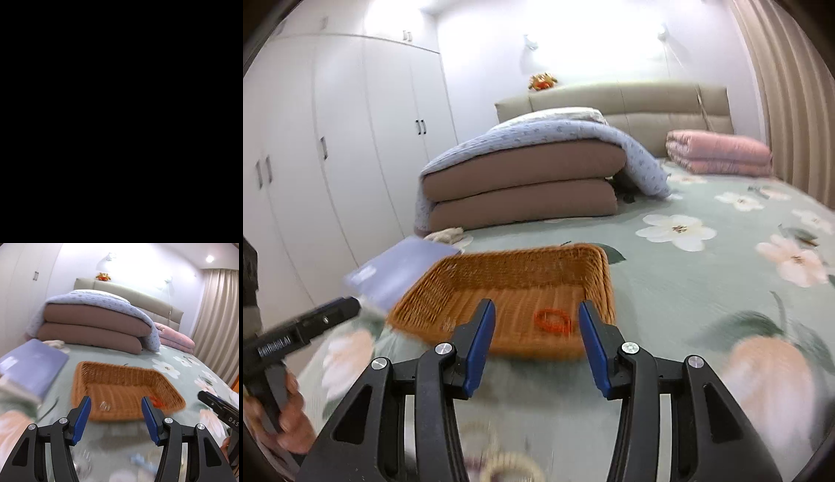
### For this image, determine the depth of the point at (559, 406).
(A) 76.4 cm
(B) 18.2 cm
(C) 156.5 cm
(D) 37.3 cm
B

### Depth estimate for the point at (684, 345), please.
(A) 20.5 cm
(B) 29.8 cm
A

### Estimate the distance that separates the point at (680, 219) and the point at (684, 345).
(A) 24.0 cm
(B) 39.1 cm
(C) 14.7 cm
B

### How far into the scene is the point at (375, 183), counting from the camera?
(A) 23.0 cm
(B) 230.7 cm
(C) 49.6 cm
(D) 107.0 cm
D

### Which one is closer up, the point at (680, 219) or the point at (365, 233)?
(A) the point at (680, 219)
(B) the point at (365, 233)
A

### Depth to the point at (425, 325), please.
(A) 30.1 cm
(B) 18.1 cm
A

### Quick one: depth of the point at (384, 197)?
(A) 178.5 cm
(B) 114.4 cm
B

